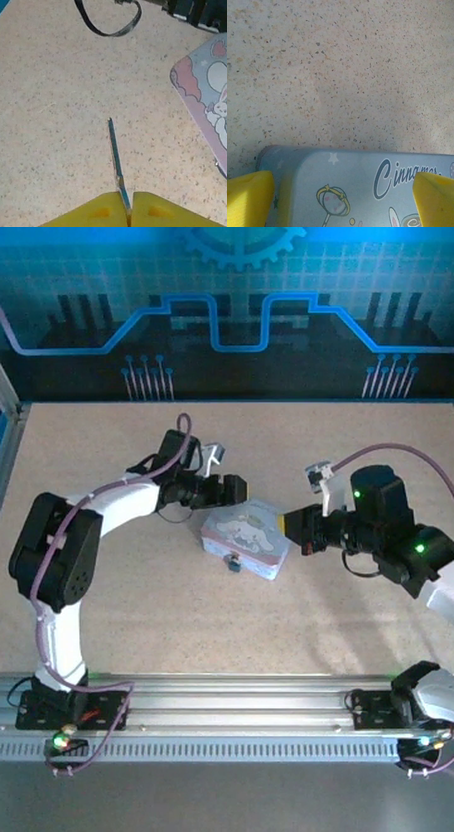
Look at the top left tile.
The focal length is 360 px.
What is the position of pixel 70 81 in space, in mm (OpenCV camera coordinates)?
(-59, -45, 503)

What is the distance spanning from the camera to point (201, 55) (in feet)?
1.019

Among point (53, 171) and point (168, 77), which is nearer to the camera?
point (168, 77)

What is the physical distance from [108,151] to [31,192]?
0.118 meters

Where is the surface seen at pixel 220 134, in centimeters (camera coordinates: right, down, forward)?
(8.2, 1.5, 27.6)

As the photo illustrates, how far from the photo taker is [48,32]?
1.882 ft

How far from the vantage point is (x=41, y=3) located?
61.8 cm

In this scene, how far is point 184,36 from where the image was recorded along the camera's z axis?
423mm

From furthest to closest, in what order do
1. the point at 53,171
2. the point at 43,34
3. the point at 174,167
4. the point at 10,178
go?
the point at 43,34
the point at 10,178
the point at 53,171
the point at 174,167

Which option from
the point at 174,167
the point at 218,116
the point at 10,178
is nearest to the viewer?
the point at 218,116

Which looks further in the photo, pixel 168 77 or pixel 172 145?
pixel 168 77

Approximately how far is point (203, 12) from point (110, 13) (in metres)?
0.301

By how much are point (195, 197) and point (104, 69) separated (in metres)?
0.208

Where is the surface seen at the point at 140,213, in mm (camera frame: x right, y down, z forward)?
(6, 21, 81)

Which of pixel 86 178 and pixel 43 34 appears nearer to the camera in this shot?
pixel 86 178

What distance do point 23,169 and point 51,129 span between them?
0.063 m

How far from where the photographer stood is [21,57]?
58.8cm

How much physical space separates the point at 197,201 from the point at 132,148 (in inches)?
3.72

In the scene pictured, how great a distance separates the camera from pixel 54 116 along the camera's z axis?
1.624 feet

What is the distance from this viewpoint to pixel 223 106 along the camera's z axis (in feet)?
0.930

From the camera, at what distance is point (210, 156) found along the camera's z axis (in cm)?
35.3

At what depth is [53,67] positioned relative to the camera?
21.06 inches

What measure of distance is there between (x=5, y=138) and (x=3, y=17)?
25.9cm
